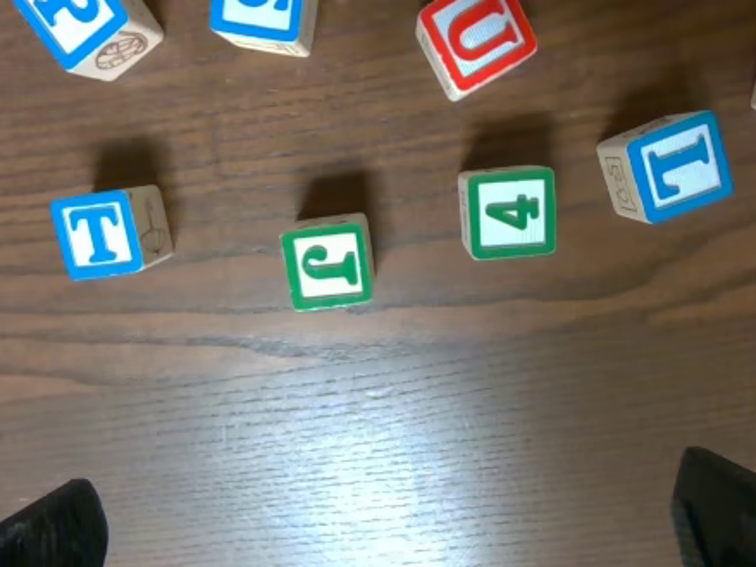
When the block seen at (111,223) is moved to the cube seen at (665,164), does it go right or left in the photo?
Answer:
Right
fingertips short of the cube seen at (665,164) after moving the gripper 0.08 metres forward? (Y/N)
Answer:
Y
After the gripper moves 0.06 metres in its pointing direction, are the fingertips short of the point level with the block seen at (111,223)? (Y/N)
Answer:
Y
